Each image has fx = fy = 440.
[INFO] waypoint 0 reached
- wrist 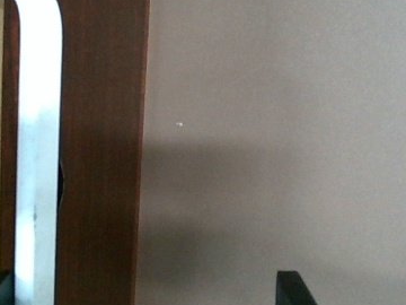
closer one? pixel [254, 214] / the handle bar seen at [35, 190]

Looks like the handle bar seen at [35, 190].

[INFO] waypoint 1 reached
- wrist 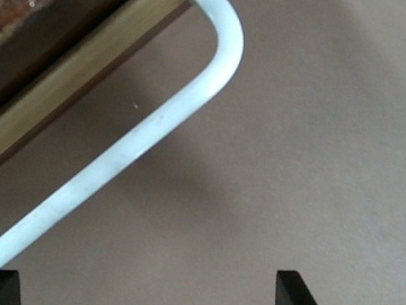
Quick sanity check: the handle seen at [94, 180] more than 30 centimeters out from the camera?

No

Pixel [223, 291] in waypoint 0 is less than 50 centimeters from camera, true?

Yes

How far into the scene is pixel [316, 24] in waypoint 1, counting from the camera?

About 27.1 centimeters from the camera.

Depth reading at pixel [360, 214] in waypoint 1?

Maybe 27.4 centimeters.

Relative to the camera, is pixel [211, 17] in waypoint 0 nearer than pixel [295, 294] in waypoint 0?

No

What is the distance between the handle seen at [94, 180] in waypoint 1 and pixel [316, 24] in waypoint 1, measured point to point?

About 19.6 centimeters apart.

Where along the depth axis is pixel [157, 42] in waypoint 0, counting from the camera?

It's 28.3 centimeters away.

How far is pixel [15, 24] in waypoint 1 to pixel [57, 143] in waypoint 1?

19.8 centimeters or so.

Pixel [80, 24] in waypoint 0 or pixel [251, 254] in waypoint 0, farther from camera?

Looks like pixel [251, 254] in waypoint 0.

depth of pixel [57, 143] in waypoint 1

Roughly 28.2 centimeters from the viewpoint.

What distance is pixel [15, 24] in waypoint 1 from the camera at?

9.2 centimeters, roughly.

